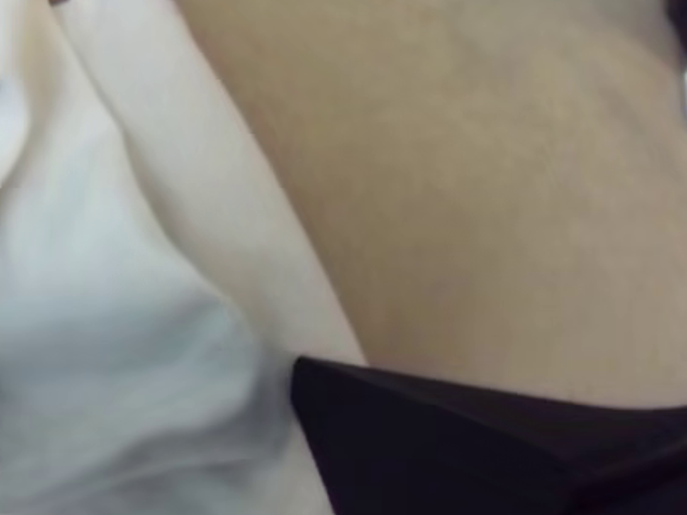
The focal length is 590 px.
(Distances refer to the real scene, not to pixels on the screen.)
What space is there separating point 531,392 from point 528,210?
50mm

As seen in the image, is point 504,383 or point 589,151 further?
point 589,151

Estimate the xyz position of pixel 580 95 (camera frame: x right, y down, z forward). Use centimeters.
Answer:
(8.6, -5.1, 18.6)

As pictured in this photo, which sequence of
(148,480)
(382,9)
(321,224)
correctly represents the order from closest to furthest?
(148,480), (321,224), (382,9)

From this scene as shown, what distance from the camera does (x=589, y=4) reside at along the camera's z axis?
0.202 metres

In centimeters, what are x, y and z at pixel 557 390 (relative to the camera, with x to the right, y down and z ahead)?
(6.3, 3.7, 15.7)

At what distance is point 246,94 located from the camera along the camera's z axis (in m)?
0.156

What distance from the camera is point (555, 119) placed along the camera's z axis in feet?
0.590

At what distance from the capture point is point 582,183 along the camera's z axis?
17.6 centimetres

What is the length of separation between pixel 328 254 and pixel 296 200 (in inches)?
0.64

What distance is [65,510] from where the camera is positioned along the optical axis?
0.104 m

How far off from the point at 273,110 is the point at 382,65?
38mm

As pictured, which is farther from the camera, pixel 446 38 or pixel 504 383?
pixel 446 38

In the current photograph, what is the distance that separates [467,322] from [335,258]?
40 millimetres

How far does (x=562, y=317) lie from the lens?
163mm

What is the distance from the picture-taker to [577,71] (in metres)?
0.189

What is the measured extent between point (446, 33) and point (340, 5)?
1.41 inches

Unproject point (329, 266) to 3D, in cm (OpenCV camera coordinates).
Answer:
(-0.3, 0.2, 14.9)

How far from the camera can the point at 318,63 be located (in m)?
0.164

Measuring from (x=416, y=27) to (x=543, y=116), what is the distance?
4.9 centimetres

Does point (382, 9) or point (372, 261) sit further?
point (382, 9)

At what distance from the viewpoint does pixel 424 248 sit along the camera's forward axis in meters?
0.157

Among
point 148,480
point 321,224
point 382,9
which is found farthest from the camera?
point 382,9
